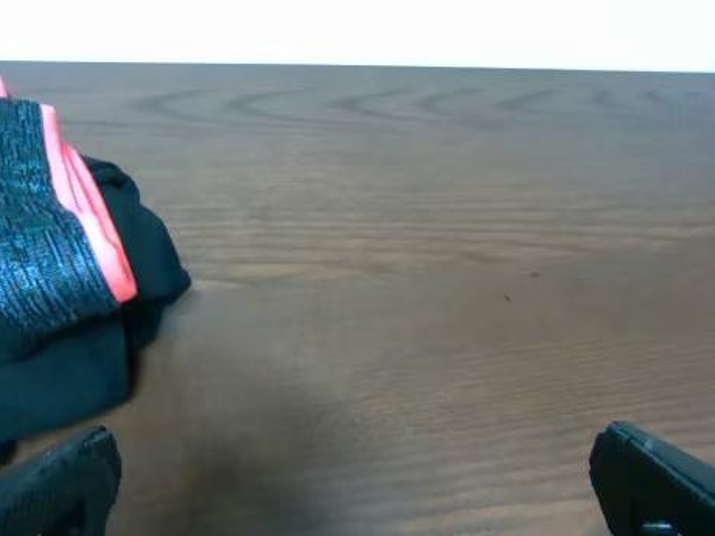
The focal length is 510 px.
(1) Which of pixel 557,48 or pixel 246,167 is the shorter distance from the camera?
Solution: pixel 246,167
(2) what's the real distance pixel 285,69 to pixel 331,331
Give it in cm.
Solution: 38.2
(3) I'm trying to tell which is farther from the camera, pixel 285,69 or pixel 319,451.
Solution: pixel 285,69
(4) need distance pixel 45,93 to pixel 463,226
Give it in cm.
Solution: 41.3
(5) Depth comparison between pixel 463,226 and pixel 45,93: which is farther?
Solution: pixel 45,93
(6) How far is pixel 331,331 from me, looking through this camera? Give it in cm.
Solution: 31.9
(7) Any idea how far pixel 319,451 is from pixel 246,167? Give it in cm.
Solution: 26.2
